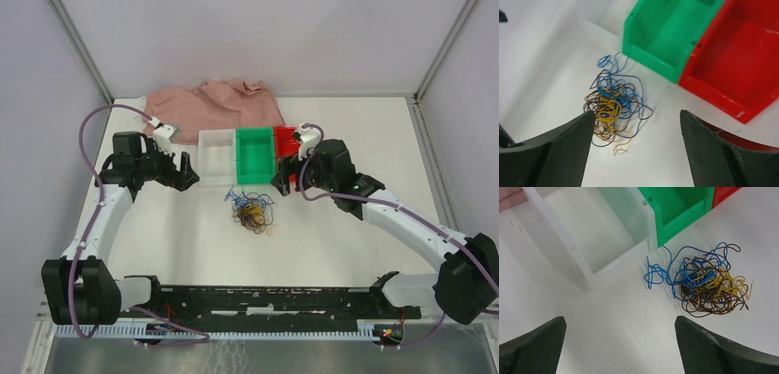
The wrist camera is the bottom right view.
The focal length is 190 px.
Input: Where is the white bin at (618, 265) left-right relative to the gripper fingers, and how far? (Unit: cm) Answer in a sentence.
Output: Seen from the wrist camera, the white bin at (618, 265) is offset from the fingertips by 0.3 cm to the left.
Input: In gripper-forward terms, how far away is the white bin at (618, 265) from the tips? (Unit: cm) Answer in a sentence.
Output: The white bin at (618, 265) lies ahead of the gripper tips, along the gripper axis, by 12.5 cm.
